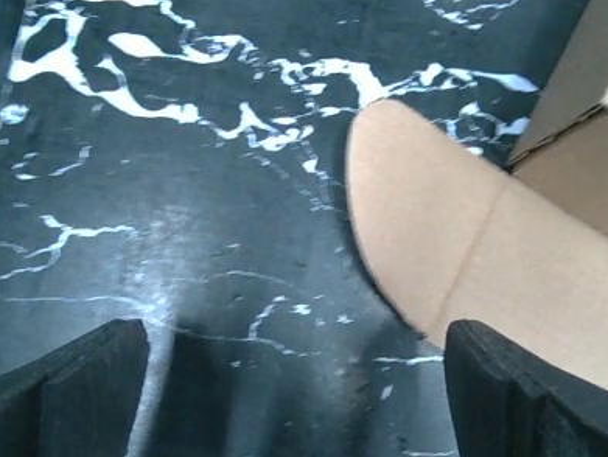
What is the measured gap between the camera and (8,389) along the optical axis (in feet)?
0.32

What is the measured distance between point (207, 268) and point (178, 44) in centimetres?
7.1

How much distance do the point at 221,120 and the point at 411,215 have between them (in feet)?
0.21

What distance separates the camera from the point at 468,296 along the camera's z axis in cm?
18.5

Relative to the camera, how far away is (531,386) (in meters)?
0.10

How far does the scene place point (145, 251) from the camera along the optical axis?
7.36 inches

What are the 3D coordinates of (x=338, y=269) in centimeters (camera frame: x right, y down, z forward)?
(1.1, 1.3, 18.8)

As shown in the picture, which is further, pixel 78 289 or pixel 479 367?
pixel 78 289

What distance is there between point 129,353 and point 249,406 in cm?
5.3

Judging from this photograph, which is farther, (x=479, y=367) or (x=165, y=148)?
(x=165, y=148)

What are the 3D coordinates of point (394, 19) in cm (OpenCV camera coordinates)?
(2.9, -6.6, 19.8)

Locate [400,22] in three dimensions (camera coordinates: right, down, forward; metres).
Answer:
(0.031, -0.065, 0.198)

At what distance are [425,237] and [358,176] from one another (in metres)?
0.03

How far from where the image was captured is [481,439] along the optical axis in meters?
0.12

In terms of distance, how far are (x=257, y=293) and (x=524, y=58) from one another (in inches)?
4.48

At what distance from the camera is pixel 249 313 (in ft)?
0.61

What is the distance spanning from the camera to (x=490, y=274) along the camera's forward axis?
0.19 meters

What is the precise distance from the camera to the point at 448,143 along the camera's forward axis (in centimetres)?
18.9

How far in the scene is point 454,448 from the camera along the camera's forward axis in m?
0.18

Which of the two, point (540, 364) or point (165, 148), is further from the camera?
point (165, 148)

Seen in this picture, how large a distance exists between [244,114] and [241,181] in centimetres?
2.1
